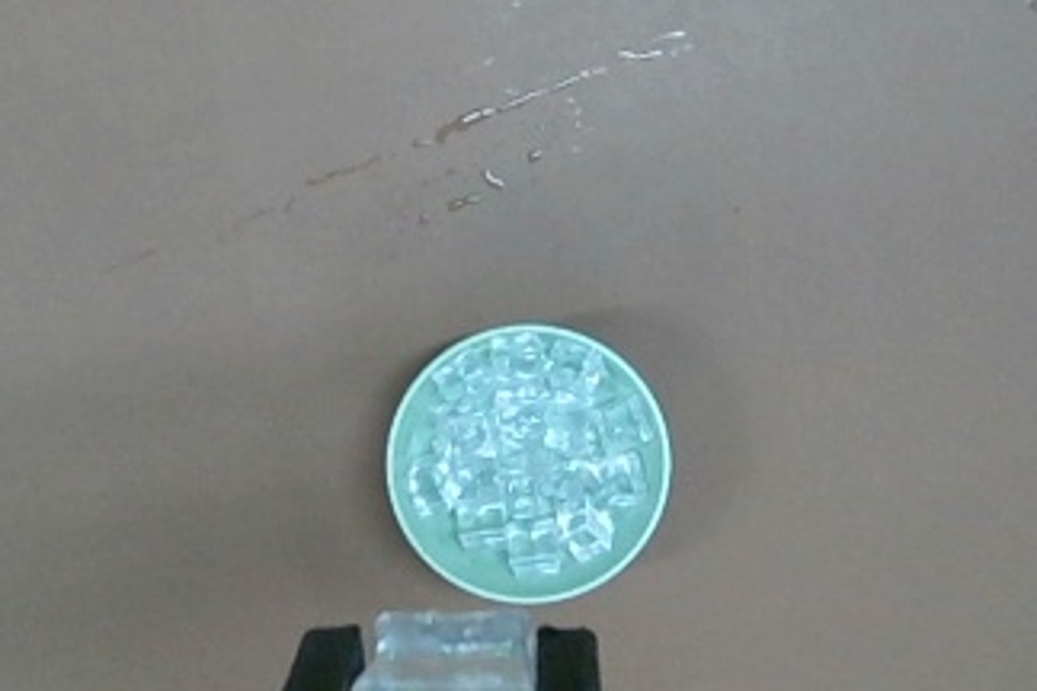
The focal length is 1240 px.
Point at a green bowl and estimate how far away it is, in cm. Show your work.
Position in the image: (526, 446)
Opposite edges: (388, 463), (670, 463)
Apparent size = 670 − 388 = 282 px
Real size ≈ 13.5 cm
Depth = focal length × real size ÷ apparent size = 1240 × 13.5 ÷ 282 = 59.4 cm
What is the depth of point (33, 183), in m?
0.62
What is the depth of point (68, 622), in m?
0.64
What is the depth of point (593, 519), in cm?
60.6
